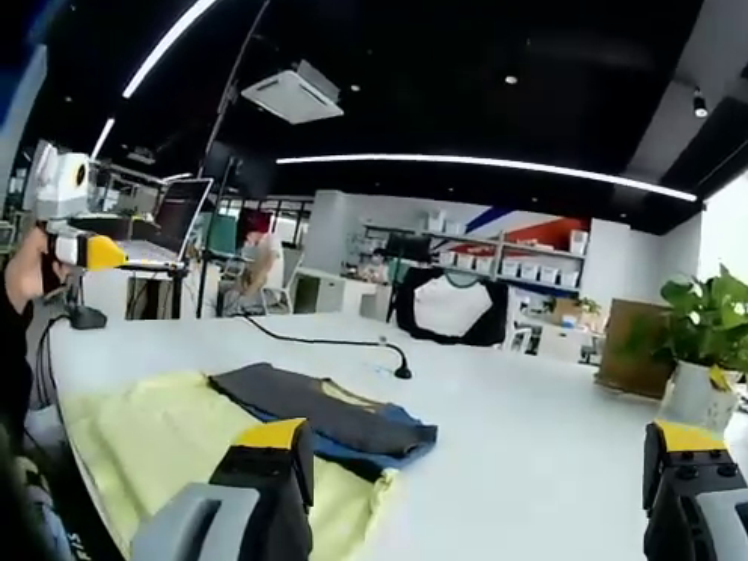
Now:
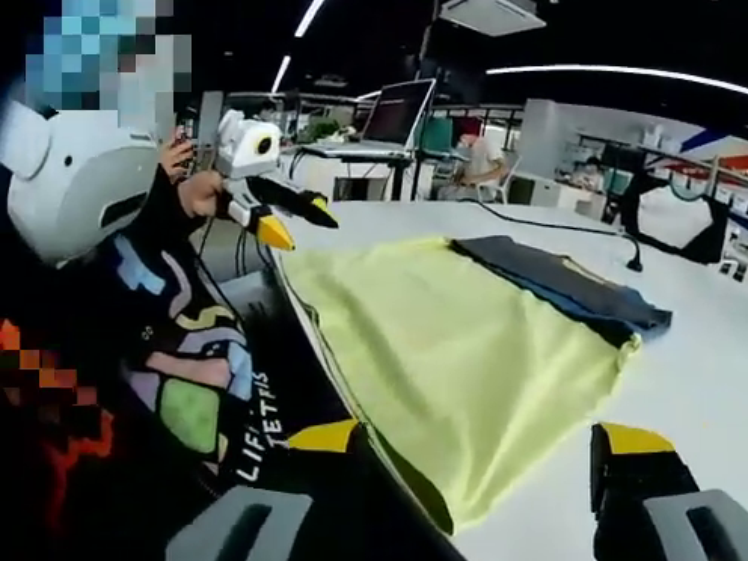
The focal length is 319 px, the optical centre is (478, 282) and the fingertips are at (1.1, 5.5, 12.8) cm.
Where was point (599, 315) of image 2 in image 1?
[350, 453]
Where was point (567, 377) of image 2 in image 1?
[319, 526]
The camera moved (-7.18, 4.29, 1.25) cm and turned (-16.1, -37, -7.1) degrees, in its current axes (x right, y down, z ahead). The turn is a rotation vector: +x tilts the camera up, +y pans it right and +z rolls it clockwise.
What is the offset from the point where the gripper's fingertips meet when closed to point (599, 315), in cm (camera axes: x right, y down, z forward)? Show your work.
In image 1: (350, 453)
Lens distortion: too large to triangulate
Estimated depth ≈ 32.7 cm
Right of the camera ≈ 13.1 cm
Down from the camera ≈ 3.6 cm
From the fingertips = (right, down, depth) - fingertips = (13.1, 3.6, 32.7) - (1.1, 5.5, 12.8) = (12.0, -1.9, 19.9) cm
Between the fingers? no
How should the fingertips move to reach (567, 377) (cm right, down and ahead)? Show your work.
In image 1: (319, 526)
Lens distortion: too large to triangulate
Estimated depth ≈ 22.5 cm
Right of the camera ≈ 6.7 cm
Down from the camera ≈ 7.1 cm
From the fingertips = (right, down, depth) - fingertips = (6.7, 7.1, 22.5) - (1.1, 5.5, 12.8) = (5.6, 1.6, 9.7) cm
Between the fingers? no
